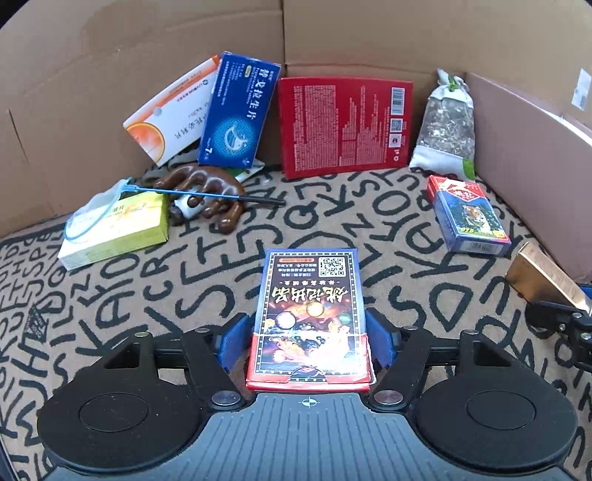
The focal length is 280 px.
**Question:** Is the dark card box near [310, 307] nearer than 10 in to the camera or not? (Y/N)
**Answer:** Y.

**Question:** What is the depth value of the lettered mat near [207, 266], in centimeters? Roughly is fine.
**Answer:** Approximately 20 cm.

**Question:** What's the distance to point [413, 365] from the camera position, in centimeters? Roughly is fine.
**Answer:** Approximately 7 cm.

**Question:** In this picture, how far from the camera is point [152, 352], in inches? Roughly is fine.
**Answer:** Approximately 3 in.

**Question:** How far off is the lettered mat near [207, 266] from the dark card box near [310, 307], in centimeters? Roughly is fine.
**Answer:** Approximately 10 cm.

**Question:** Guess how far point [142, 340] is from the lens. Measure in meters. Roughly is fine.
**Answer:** Approximately 0.09 m.

